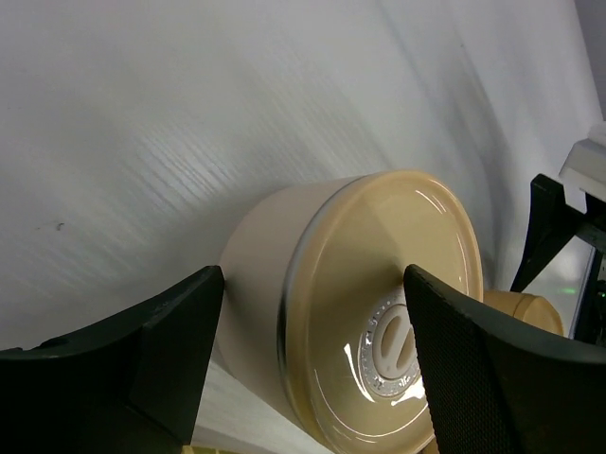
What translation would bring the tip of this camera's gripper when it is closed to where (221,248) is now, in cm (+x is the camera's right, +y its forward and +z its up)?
(-4.0, 1.9, 1.0)

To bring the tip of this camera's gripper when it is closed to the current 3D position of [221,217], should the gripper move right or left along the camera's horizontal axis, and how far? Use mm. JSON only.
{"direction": "left", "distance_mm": 40}

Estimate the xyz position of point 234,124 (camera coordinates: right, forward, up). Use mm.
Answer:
(-34, 172, 48)

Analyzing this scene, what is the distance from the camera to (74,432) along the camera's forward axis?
0.211 ft

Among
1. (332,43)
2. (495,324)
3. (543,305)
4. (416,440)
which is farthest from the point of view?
(543,305)

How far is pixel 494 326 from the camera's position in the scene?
0.084m

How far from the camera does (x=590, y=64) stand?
0.533m

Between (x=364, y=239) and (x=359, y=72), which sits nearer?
(x=364, y=239)

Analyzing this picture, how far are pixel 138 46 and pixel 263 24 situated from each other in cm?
6.4

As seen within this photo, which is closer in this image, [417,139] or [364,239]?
[364,239]

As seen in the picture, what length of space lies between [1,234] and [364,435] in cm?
14.1

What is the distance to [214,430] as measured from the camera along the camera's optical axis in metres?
0.168

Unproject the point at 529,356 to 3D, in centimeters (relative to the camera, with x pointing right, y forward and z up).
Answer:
(3.8, 6.2, -2.2)

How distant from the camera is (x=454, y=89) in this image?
29.2 cm

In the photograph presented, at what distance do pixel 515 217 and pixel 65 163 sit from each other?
1.245ft

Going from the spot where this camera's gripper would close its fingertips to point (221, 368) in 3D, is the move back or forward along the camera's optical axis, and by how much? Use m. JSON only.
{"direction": "forward", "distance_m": 0.020}

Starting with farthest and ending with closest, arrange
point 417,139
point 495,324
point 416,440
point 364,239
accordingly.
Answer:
point 417,139, point 416,440, point 364,239, point 495,324

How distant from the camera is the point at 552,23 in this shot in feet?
1.390

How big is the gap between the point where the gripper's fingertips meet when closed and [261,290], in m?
0.030

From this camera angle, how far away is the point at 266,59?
183mm

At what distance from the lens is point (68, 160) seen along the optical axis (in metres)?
0.131

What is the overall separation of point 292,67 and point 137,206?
4.19 inches

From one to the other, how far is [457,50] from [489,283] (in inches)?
7.98

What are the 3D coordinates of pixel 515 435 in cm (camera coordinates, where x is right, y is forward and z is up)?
(3.9, 6.8, -3.9)

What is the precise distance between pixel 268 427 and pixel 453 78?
27.9cm

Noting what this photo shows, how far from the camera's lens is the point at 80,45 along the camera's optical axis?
0.133 metres
